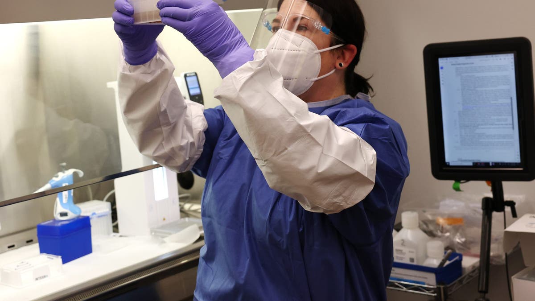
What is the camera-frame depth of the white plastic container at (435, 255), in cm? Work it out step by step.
Edge pixels: (433, 239), (433, 267)
Real size across the line of sight ≈ 9.0 cm
Apparent size = 267 - 239 = 28 px
Focal length ≈ 540 px
Distance = focal length * real size / apparent size = 540 * 9.0 / 28 = 173.6 cm
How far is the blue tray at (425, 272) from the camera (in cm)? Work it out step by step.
Edge pixels: (389, 278), (462, 267)
Real size across the line of sight ≈ 23.1 cm
Apparent size = sqrt((462 - 389)^2 + (278 - 267)^2) = 74 px
Distance = focal length * real size / apparent size = 540 * 23.1 / 74 = 168.6 cm
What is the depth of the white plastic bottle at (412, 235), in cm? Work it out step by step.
Edge pixels: (411, 211), (411, 263)
Real size across the line of sight ≈ 17.4 cm
Apparent size = 263 - 211 = 52 px
Distance = focal length * real size / apparent size = 540 * 17.4 / 52 = 180.7 cm
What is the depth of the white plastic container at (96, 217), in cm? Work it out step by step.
Edge pixels: (92, 200), (101, 237)
Real size across the line of sight ≈ 13.5 cm
Apparent size = sqrt((101 - 92)^2 + (237 - 200)^2) = 38 px
Distance = focal length * real size / apparent size = 540 * 13.5 / 38 = 191.8 cm
